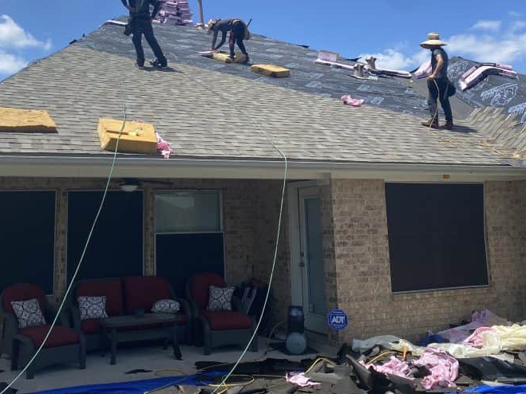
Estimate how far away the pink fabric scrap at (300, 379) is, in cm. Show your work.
Edge pixels: (288, 382), (316, 381)
Actual size ≈ 33.0 cm
Size in the image = √((316 − 288)² + (382 − 381)²) = 28 px
Focal length ≈ 580 px
Distance = focal length × actual size / size in the image = 580 × 33.0 / 28 = 683.6 cm
